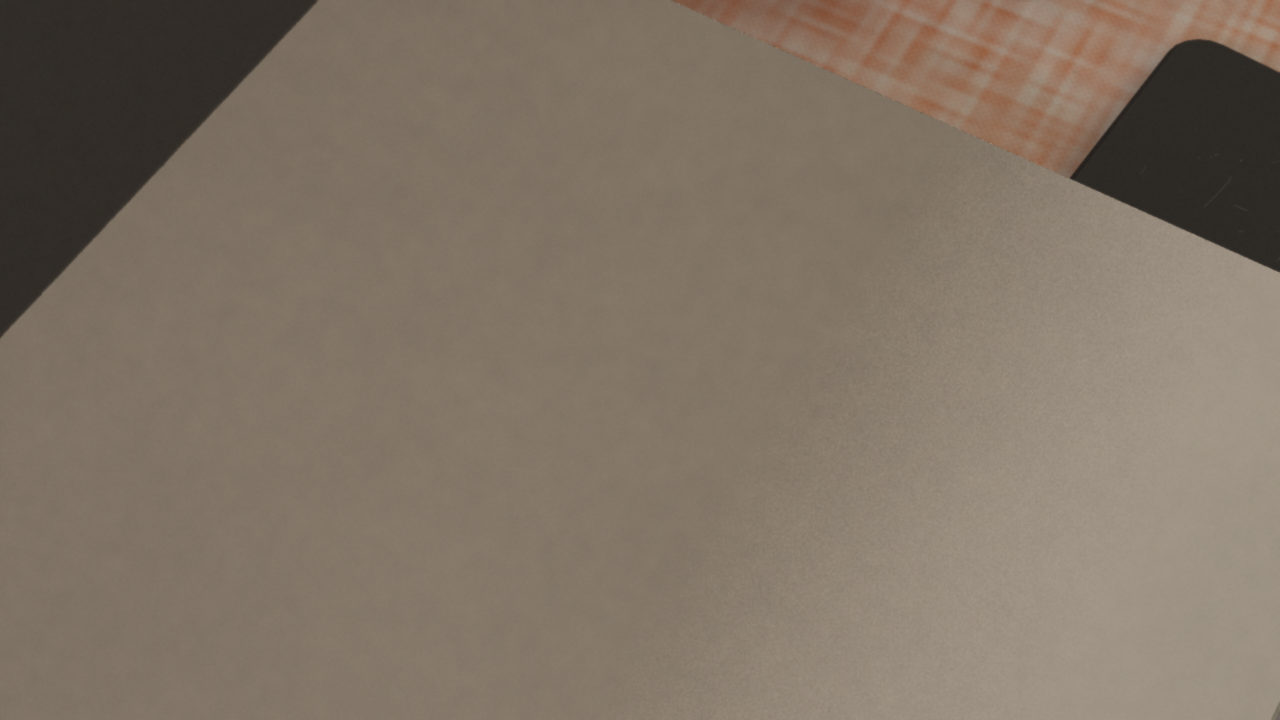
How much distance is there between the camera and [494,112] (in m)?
0.426

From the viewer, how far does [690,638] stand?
1.173 feet

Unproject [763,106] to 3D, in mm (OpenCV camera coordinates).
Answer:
(27, -56, 426)

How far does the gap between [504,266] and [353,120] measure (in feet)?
0.173

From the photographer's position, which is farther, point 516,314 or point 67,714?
point 516,314

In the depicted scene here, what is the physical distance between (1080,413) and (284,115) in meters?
0.183

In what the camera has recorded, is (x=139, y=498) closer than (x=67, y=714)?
No

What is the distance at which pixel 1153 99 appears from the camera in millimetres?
477

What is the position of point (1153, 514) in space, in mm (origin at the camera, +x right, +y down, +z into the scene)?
(98, 30, 370)

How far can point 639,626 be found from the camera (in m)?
0.359

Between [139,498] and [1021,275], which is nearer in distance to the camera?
[139,498]

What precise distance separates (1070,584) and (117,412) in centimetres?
19.0

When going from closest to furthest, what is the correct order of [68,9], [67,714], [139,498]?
1. [67,714]
2. [139,498]
3. [68,9]

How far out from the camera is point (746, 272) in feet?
1.318

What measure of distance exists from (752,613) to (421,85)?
0.482 ft

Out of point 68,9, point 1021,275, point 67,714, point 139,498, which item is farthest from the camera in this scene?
point 68,9

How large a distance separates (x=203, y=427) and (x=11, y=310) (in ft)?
1.380

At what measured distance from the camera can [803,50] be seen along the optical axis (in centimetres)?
49.8

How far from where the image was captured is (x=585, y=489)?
0.375 m

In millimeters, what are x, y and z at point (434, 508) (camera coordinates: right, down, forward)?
(-40, 29, 373)

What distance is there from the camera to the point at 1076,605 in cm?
36.0

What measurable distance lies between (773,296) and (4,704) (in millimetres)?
169

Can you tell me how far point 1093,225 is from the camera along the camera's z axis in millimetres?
407
